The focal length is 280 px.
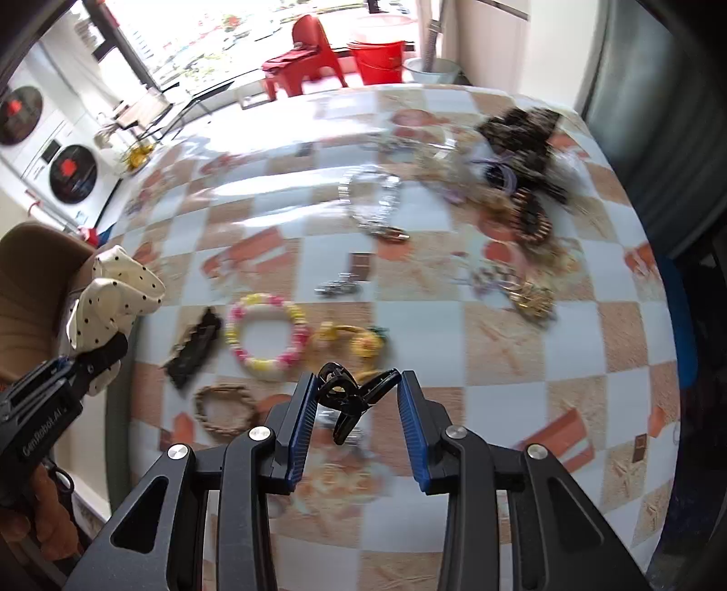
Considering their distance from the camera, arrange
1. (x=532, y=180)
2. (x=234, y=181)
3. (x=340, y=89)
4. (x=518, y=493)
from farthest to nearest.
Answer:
(x=340, y=89), (x=234, y=181), (x=532, y=180), (x=518, y=493)

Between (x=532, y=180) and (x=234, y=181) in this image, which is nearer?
(x=532, y=180)

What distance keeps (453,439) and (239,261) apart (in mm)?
241

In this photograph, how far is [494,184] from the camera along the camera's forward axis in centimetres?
22.6

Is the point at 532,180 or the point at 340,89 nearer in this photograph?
the point at 532,180

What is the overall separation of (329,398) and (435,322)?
4.39 inches

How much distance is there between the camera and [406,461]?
168mm

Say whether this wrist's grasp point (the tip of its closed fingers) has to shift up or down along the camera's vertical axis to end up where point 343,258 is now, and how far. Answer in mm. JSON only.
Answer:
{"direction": "up", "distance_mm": 80}

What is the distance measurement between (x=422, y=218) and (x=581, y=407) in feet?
0.682

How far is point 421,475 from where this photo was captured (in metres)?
0.068

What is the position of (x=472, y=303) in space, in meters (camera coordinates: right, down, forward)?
(0.087, -0.005, 0.198)

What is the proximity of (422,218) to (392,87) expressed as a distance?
0.247 meters

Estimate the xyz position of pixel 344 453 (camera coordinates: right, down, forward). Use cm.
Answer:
(-0.8, 9.9, 17.7)

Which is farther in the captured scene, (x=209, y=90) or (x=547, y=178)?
(x=209, y=90)

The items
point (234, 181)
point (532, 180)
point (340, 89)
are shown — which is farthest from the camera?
point (340, 89)

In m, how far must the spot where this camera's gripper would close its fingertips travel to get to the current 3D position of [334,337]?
0.078

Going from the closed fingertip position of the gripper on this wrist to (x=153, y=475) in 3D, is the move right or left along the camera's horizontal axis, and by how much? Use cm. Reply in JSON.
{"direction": "left", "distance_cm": 5.7}

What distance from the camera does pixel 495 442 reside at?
0.161 metres

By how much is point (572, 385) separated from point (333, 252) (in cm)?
22.5

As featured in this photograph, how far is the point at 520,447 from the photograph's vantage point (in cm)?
15.5

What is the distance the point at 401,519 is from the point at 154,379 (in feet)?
0.844

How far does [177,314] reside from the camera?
0.243 metres

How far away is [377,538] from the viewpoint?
0.149 meters

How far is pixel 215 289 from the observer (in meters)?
0.244

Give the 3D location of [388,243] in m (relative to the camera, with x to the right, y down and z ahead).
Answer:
(0.027, -0.055, 0.226)

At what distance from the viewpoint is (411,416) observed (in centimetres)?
9.0

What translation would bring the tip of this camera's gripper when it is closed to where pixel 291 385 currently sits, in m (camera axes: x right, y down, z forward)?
(-0.049, 0.020, 0.071)
